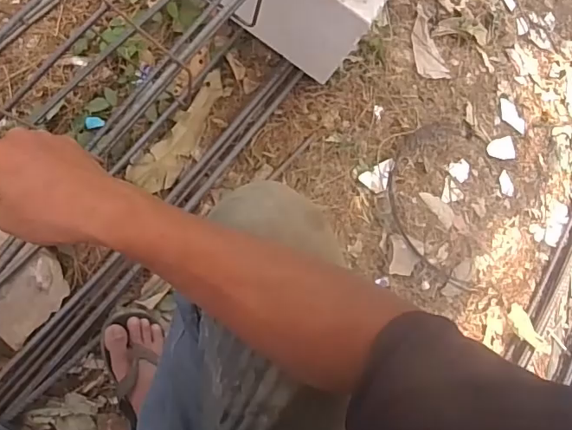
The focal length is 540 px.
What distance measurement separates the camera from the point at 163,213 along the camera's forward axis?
355 mm

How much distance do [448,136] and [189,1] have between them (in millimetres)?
559

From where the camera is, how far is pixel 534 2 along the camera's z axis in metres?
1.191

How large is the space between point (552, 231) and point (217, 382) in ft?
2.914

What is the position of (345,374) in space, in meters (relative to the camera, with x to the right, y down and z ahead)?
(0.045, 0.119, 0.381)

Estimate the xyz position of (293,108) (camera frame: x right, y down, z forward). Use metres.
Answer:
(0.014, -0.182, 0.908)

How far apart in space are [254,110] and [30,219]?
58.8 centimetres

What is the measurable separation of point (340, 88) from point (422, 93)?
185 mm

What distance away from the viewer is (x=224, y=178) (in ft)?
2.794

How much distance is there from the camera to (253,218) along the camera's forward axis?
0.426m

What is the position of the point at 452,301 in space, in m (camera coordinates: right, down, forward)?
(0.309, 0.169, 0.955)

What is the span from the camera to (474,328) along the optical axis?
95.6 centimetres

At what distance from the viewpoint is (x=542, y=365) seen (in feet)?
3.272

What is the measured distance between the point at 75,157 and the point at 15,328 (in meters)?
0.439

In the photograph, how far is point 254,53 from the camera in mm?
903

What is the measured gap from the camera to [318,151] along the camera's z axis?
2.996 ft

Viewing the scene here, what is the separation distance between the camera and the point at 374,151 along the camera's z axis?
3.106ft
